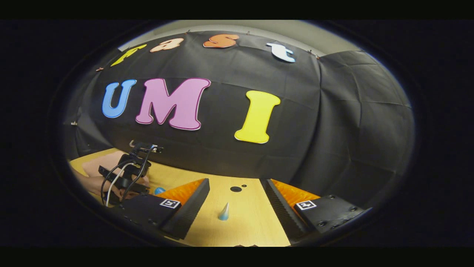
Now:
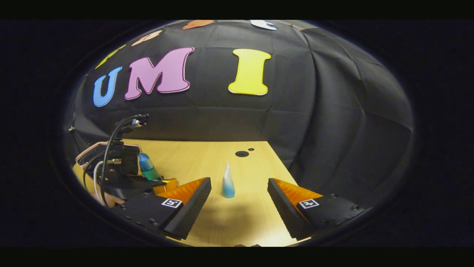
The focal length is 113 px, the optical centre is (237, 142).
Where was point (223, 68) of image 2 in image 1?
[234, 111]
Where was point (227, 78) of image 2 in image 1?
[236, 123]
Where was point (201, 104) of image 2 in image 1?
[207, 143]
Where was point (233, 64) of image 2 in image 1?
[243, 108]
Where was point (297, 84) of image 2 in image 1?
[297, 132]
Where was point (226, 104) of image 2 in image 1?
[229, 148]
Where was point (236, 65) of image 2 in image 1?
[246, 110]
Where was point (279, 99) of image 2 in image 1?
[276, 147]
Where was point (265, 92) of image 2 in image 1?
[266, 140]
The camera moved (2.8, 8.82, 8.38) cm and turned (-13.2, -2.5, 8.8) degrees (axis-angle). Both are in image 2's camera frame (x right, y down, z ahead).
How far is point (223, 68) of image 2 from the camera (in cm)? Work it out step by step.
In image 1: (234, 111)
Lens distortion: too large to triangulate
Depth by eye ≈ 34.5 cm
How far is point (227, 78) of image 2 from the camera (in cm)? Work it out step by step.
In image 1: (236, 123)
Lens distortion: too large to triangulate
Depth by eye ≈ 37.4 cm
